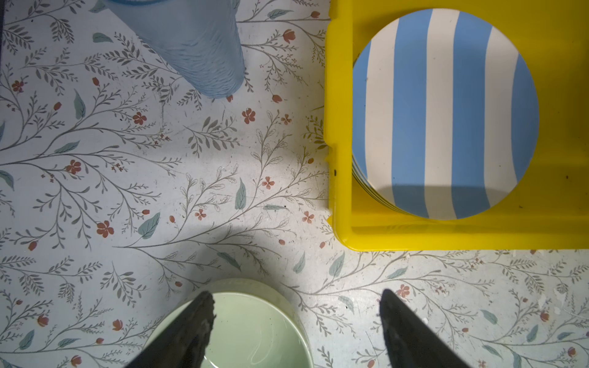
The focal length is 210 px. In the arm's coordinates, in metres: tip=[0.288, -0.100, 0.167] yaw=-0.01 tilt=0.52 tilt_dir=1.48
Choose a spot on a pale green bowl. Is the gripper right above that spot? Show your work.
Pale green bowl: at (258, 338)
Spot straight below the gripper: (286, 236)
Gap right in the image ~ -0.033 m
Gap up in the image ~ -0.113 m
Image right, in the arm's axes = (cos(yaw), sin(yaw)) = (cos(-0.01), sin(-0.01)) = (1.000, -0.010)
Image up, in the arm's axes = (-sin(yaw), cos(yaw)) = (0.010, 1.000)
Move = gap right * image right + gap up * image up = -0.033 * (1.000, -0.010) + (-0.113) * (0.010, 1.000) = (-0.034, -0.113) m
Goal = tip + move = (0.288, -0.100) + (-0.034, -0.113) = (0.254, -0.213) m
Distance to move = sqrt((-0.034)**2 + (-0.113)**2) = 0.118 m
Lined up (within 0.02 m)? 0.118 >= 0.02, so no
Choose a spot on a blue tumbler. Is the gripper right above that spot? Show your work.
Blue tumbler: at (189, 29)
Spot straight below the gripper: (286, 236)
Gap right in the image ~ -0.066 m
Gap up in the image ~ 0.147 m
Image right, in the arm's axes = (cos(yaw), sin(yaw)) = (cos(-0.01), sin(-0.01)) = (1.000, -0.010)
Image up, in the arm's axes = (-sin(yaw), cos(yaw)) = (0.010, 1.000)
Move = gap right * image right + gap up * image up = -0.066 * (1.000, -0.010) + 0.147 * (0.010, 1.000) = (-0.065, 0.148) m
Goal = tip + move = (0.288, -0.100) + (-0.065, 0.148) = (0.223, 0.048) m
Distance to move = sqrt((-0.065)**2 + 0.148**2) = 0.162 m
Lined up (within 0.02 m)? 0.162 >= 0.02, so no
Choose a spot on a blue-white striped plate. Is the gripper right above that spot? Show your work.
Blue-white striped plate: at (446, 118)
Spot straight below the gripper: (286, 236)
Gap right in the image ~ 0.168 m
Gap up in the image ~ 0.122 m
Image right, in the arm's axes = (cos(yaw), sin(yaw)) = (cos(-0.01), sin(-0.01)) = (1.000, -0.010)
Image up, in the arm's axes = (-sin(yaw), cos(yaw)) = (0.010, 1.000)
Move = gap right * image right + gap up * image up = 0.168 * (1.000, -0.010) + 0.122 * (0.010, 1.000) = (0.169, 0.120) m
Goal = tip + move = (0.288, -0.100) + (0.169, 0.120) = (0.457, 0.020) m
Distance to move = sqrt(0.169**2 + 0.120**2) = 0.207 m
Lined up (within 0.02 m)? 0.207 >= 0.02, so no
